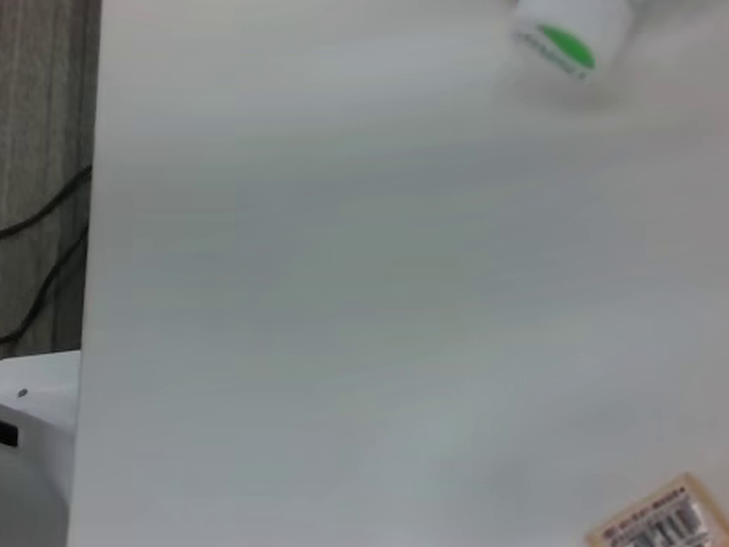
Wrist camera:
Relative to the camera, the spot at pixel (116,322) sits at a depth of 32.5 centimetres.
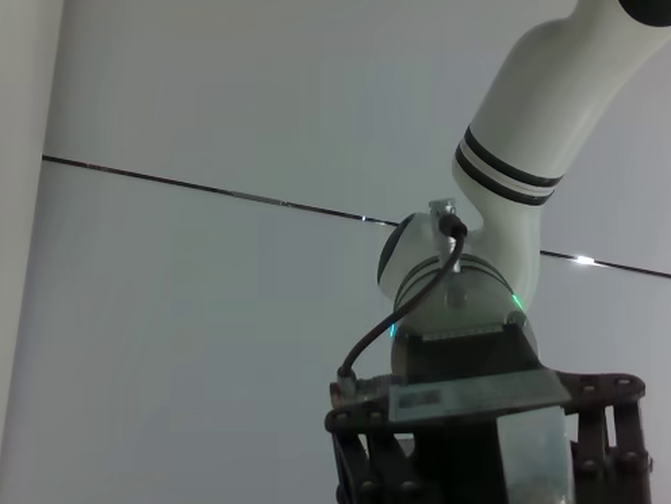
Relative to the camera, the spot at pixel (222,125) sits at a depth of 73.3 centimetres.
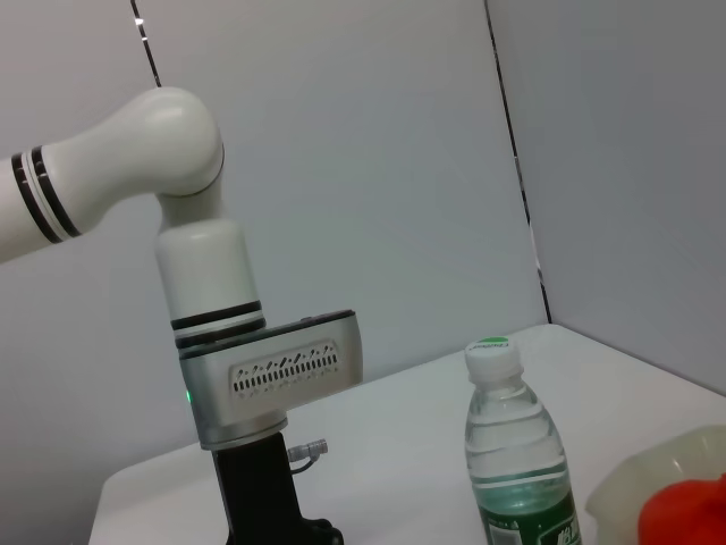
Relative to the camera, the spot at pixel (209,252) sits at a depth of 41.6 centimetres.
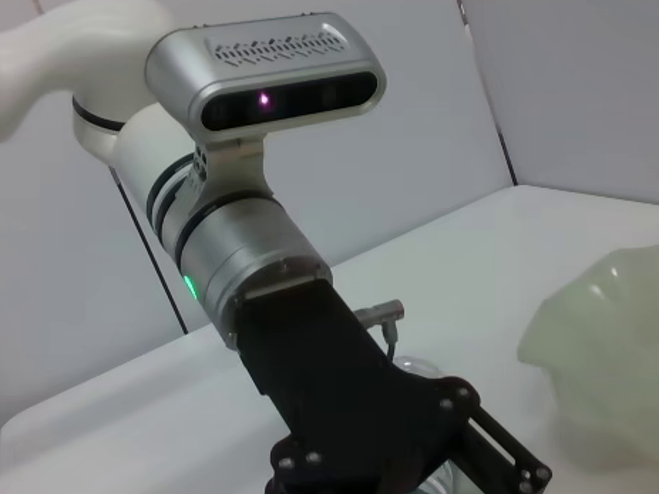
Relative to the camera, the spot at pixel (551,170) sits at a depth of 89.3 centimetres.
